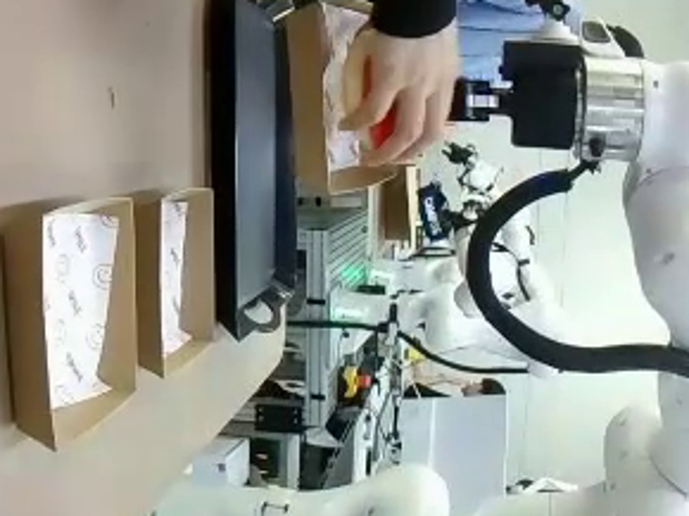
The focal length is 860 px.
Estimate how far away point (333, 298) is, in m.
2.768
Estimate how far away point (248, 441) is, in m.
2.935
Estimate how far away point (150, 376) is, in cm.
75.3
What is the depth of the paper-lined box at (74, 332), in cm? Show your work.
Physical size: about 15.1 cm
Edge pixels: (67, 206), (81, 434)
Apparent size = sqrt((81 - 67)^2 + (434 - 206)^2) = 228 px
Distance from the camera = focal length * physical size / apparent size = 860 * 15.1 / 228 = 57.0 cm
